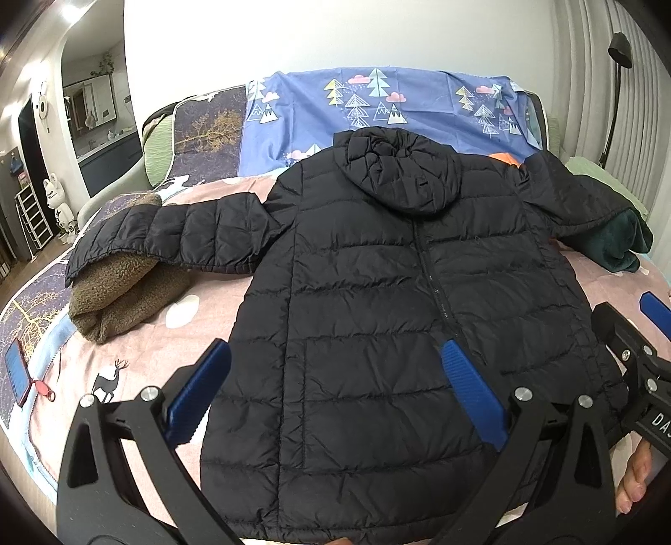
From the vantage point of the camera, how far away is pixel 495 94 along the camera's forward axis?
828mm

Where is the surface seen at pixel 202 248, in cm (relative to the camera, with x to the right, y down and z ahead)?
(-19.3, -2.7, 34.6)

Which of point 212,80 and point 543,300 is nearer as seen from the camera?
point 543,300

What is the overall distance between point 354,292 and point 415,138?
30.2cm

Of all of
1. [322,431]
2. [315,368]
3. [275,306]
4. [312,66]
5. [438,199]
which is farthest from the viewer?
[312,66]

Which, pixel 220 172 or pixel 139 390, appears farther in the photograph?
pixel 220 172

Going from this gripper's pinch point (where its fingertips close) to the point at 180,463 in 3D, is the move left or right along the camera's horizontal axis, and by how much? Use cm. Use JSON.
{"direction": "left", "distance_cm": 3.9}

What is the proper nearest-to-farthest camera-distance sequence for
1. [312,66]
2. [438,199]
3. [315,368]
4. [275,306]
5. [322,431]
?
[322,431] → [315,368] → [275,306] → [438,199] → [312,66]

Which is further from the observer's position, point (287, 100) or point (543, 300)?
point (287, 100)

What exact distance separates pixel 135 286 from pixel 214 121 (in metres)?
1.05

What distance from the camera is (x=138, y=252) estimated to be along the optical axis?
0.930ft

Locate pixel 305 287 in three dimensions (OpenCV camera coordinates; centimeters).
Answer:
(-3.4, 2.4, 30.5)

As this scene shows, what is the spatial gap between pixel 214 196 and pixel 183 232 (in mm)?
398

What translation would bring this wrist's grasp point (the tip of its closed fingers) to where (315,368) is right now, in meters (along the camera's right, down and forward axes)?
(-0.017, 0.060, 0.097)

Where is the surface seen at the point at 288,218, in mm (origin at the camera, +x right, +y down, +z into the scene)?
(-68, -72, 379)

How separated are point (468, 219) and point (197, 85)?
1.50 m

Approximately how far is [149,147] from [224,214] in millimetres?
1238

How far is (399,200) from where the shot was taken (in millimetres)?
331

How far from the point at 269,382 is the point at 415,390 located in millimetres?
132

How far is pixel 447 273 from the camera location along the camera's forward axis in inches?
12.10

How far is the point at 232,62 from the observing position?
94.9 cm

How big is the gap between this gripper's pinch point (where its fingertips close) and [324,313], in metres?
0.14

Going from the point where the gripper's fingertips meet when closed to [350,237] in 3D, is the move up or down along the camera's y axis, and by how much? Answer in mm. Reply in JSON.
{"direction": "up", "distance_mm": 73}

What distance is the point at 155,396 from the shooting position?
6.0 cm

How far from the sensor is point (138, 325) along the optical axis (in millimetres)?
331

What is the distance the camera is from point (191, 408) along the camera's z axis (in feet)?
0.23

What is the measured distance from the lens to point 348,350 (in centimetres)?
23.8
